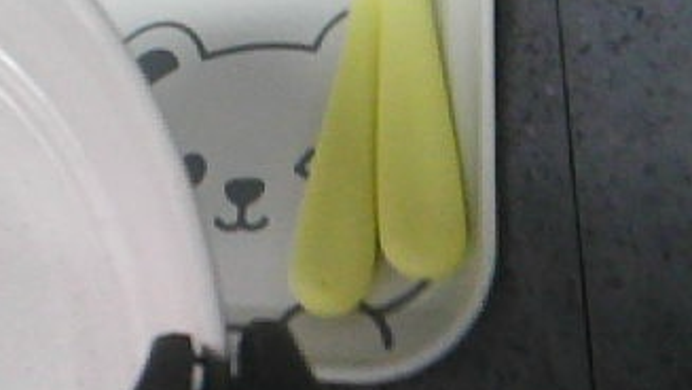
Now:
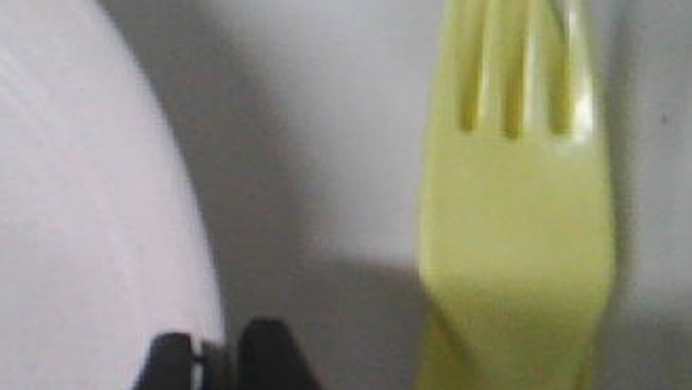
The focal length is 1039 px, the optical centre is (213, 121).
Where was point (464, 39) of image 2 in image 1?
out of view
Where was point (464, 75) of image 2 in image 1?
out of view
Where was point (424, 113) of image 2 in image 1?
out of view
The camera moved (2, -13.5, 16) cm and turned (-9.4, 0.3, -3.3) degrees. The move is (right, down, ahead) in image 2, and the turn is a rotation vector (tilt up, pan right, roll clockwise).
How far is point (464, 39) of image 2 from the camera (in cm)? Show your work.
In image 1: out of view, so can't triangulate
Depth by eye: about 14.8 cm
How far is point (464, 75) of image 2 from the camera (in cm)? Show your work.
In image 1: out of view, so can't triangulate
Depth by eye: about 14.7 cm
